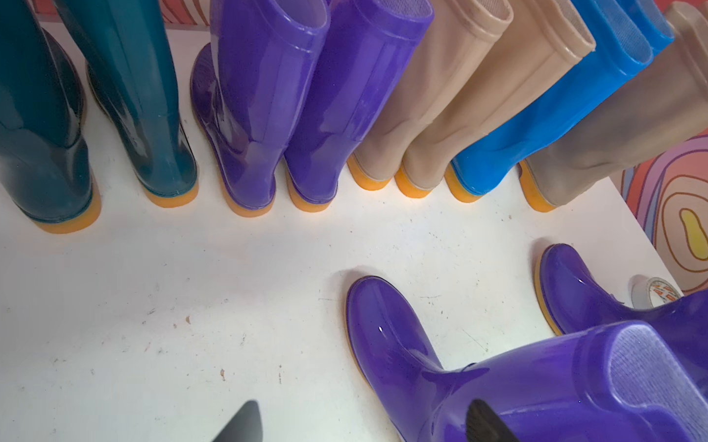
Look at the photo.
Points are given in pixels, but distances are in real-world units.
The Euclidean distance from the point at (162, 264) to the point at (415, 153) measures 33 cm.
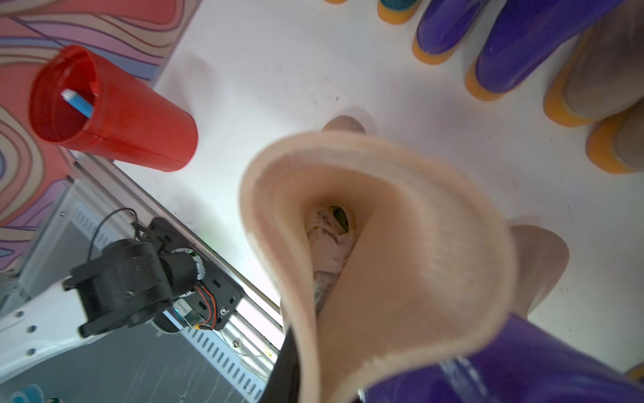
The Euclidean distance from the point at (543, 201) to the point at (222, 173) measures 45 cm.
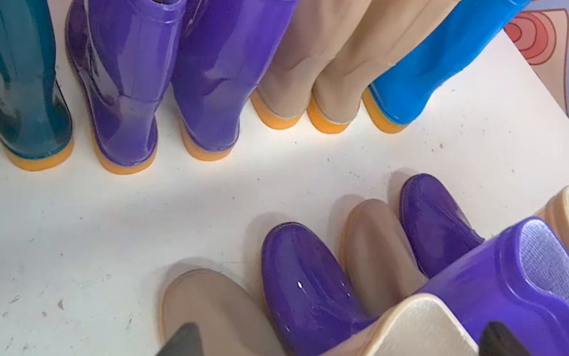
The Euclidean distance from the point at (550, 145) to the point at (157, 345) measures 65 cm.
